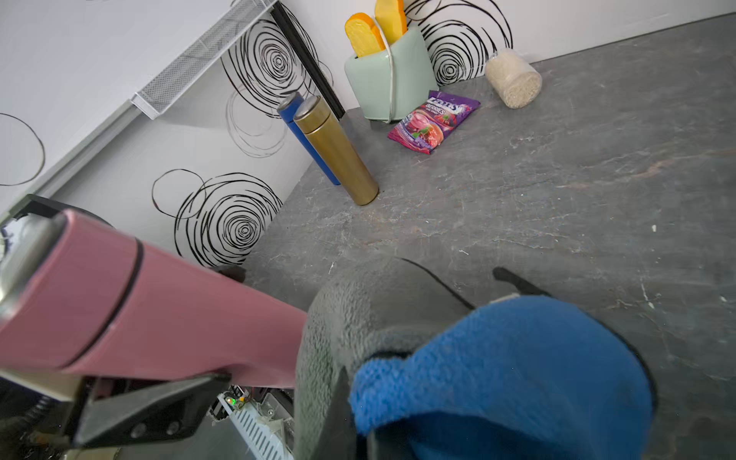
the spot at <310, 139> distance from viewpoint (centimeters): 48
the spot at <145, 163> or the spot at <641, 344> farther away: spot at <145, 163>
the spot at <370, 439>/the spot at <401, 147> farther from lens: spot at <401, 147>
the spot at <310, 139> ↔ the spot at <401, 147> distance (centimeters): 25
the spot at <370, 439> distance from the spot at <145, 163> (centimeters): 76
